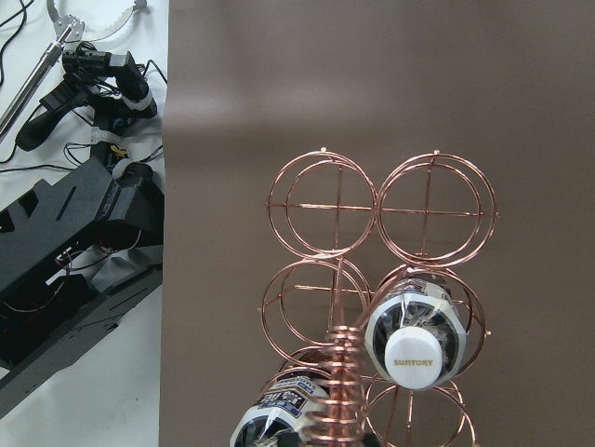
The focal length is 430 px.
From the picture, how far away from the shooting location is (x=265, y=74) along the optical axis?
515 mm

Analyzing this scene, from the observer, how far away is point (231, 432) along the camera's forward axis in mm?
505

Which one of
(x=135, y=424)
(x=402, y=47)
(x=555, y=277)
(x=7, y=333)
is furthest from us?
(x=135, y=424)

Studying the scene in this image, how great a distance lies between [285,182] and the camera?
50.7 centimetres

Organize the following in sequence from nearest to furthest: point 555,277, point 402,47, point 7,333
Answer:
point 555,277 < point 402,47 < point 7,333

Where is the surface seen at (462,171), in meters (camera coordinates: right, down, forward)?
(0.181, -0.060, 0.477)

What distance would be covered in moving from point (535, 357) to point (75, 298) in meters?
0.583

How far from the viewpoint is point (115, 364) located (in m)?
0.627

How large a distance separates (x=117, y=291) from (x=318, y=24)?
0.386m

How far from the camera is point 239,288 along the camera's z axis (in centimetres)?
51.0

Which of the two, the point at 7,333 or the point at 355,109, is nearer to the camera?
the point at 355,109

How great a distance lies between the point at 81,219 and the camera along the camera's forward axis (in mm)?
500

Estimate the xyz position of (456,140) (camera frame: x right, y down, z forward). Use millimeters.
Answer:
(176, -95, 478)

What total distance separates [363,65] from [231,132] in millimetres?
172

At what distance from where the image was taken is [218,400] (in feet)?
1.668

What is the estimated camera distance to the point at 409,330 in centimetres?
27.4

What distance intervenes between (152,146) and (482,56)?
1.503 feet

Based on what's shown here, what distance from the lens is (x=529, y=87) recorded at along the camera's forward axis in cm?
46.8

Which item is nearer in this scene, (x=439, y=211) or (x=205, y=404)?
(x=439, y=211)

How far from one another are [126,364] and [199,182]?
0.989 feet

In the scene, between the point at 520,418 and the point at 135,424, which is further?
the point at 135,424

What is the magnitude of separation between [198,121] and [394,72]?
0.238 m

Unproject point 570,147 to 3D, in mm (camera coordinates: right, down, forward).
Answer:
(290, -84, 460)
